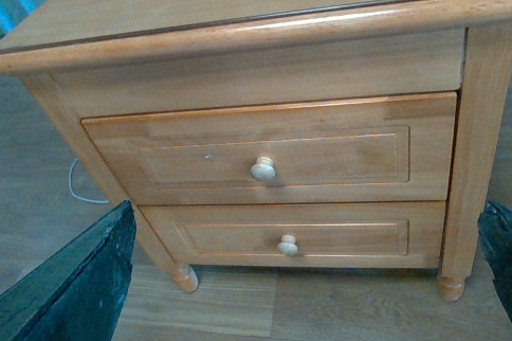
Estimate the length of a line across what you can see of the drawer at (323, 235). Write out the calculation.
True span ≈ 36.8 cm
Opposite edges: (158, 235), (441, 235)
Apparent span = 441 - 158 = 283 px
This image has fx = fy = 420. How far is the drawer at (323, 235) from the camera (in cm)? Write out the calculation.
Depth = focal length × true span / apparent span = 420 × 36.8 / 283 = 54.6 cm
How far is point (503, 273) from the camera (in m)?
0.091
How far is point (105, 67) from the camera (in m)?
0.383
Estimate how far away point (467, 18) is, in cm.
29.7
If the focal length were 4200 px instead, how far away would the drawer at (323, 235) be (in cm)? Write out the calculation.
Depth = focal length × true span / apparent span = 4200 × 36.8 / 283 = 546.1 cm
